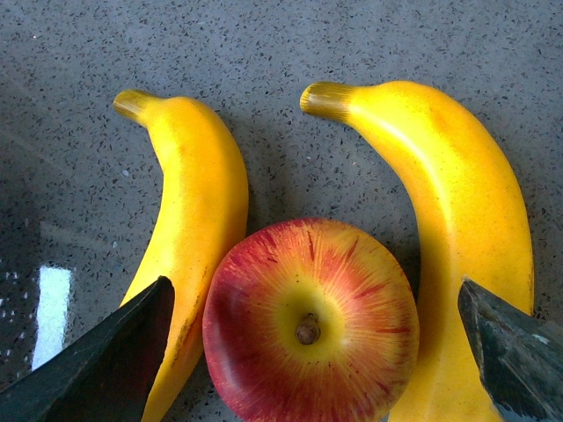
In which direction and by how much should the end effector translate sideways to align with the yellow banana near (204, 206), in cm? Use signs: + is left.
3.9
Give the along-axis distance from the fingertip plane to the yellow banana near (204, 206). Give it in cm.
4.5
